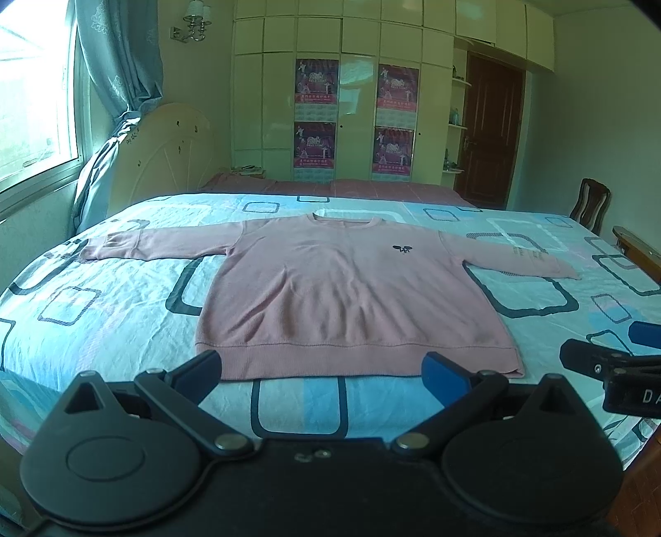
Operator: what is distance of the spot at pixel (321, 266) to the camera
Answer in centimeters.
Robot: 58.7 cm
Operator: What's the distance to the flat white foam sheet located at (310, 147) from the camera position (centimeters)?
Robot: I don't see any flat white foam sheet in this image.
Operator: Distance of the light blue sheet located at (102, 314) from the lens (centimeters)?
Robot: 40.2 cm
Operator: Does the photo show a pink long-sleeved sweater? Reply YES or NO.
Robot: YES
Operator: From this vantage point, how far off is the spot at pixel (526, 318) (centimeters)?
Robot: 46.2 cm
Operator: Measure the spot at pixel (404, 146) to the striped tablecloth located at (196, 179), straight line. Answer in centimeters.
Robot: I don't see a striped tablecloth.
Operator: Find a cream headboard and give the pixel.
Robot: (165, 152)
